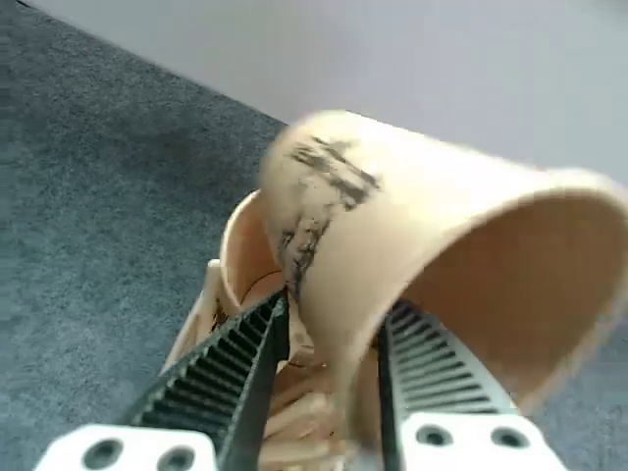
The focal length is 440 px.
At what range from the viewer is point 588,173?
1.212 feet

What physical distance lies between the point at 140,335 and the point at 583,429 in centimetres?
34.7

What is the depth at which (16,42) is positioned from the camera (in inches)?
16.52

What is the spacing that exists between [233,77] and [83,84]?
13.7 cm

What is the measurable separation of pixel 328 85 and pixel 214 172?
0.127 m

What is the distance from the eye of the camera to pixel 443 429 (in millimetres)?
76

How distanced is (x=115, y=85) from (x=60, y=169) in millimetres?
103

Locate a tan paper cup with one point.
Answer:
[433, 244]

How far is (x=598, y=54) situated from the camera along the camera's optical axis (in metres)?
0.292

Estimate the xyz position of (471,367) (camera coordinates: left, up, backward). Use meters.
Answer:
(-0.034, -0.028, -0.095)

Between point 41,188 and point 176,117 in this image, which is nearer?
point 41,188

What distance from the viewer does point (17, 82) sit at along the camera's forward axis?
0.398m

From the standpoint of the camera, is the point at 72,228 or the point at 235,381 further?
the point at 72,228

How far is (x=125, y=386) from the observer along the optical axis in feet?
0.990

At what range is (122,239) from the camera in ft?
1.147

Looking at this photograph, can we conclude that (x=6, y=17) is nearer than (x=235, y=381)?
No

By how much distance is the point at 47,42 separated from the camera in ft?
1.401

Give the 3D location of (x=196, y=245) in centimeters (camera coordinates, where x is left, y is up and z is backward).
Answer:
(9.4, -0.9, -36.0)
